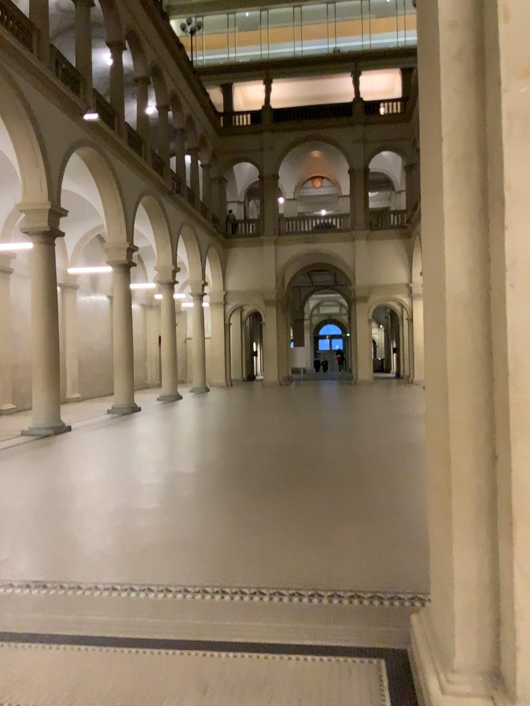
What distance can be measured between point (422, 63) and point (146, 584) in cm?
355

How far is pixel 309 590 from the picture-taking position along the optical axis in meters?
3.84

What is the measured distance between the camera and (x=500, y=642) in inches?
86.2

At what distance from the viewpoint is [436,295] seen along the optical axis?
2418 millimetres

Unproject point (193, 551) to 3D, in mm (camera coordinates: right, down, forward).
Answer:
(-549, 1604, 4562)

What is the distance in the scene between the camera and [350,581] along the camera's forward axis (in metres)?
3.96

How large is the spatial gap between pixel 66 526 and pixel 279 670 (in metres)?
2.72

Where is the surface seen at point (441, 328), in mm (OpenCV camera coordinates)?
(734, -71, 2424)

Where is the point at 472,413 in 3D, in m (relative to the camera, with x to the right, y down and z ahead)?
(0.82, 0.27, 2.32)

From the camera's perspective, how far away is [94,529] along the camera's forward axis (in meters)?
4.95

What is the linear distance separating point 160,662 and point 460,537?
1.70 meters

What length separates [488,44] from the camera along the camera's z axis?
2141 mm

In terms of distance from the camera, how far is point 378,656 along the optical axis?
9.84ft

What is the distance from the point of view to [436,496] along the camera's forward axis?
97.4 inches

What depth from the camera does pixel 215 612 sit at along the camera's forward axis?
356 centimetres

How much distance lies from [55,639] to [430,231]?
291cm

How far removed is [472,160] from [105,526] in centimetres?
415
